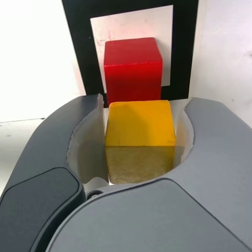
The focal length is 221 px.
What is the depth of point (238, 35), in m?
0.172
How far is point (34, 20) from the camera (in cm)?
16.7
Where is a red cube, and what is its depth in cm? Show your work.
Pixel: (132, 66)
Edges: (104, 71), (162, 68)
Span in the image = sqrt((162 - 104)**2 + (71 - 68)**2) = 58 px
Real span ~ 3.8 cm
Depth = focal length * real span / span in the image = 221 * 3.8 / 58 = 14.5 cm
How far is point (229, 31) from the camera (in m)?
0.170
